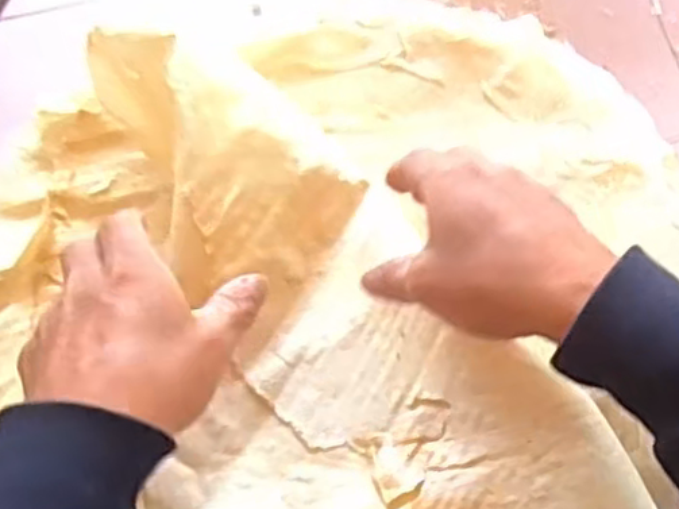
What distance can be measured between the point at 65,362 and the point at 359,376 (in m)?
0.15

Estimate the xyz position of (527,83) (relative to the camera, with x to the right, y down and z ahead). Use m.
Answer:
(0.117, -0.104, 0.533)

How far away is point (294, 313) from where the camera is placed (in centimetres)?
49.4

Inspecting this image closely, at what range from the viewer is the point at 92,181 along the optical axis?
563 millimetres

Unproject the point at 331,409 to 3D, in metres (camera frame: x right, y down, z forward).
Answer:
(-0.001, 0.081, 0.465)

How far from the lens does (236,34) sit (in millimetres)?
1293

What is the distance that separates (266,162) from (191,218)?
0.05 metres

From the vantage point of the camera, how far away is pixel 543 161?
19.84 inches

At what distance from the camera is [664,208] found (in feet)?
1.60

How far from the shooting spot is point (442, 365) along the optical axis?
45.6 cm

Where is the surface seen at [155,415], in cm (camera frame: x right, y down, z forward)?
(-7.0, 6.6, 37.5)

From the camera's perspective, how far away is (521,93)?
20.98 inches

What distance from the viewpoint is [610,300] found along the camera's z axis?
1.061 ft

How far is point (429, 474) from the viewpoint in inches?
16.92

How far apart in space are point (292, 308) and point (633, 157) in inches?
8.56
